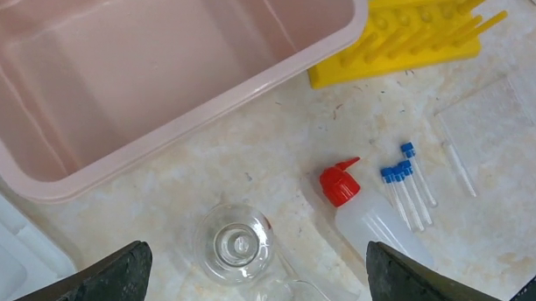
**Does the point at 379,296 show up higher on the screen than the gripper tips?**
No.

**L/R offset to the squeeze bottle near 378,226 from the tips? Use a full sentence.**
The sideways correction needed to align the end effector with the squeeze bottle near 378,226 is 12 cm to the right.

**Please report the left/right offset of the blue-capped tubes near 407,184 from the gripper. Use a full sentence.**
The lateral shift required before the jaws line up with the blue-capped tubes near 407,184 is 18 cm to the right.

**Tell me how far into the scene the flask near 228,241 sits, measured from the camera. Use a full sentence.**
In this image, the depth of the flask near 228,241 is roughly 33 cm.

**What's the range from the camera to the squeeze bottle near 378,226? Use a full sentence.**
The squeeze bottle near 378,226 is at a depth of 38 cm.

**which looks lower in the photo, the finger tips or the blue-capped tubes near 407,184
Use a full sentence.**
In the photo, the finger tips appear lower than the blue-capped tubes near 407,184.

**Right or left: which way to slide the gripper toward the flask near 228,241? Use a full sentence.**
Horizontally, the flask near 228,241 is offset from the gripper to the left.

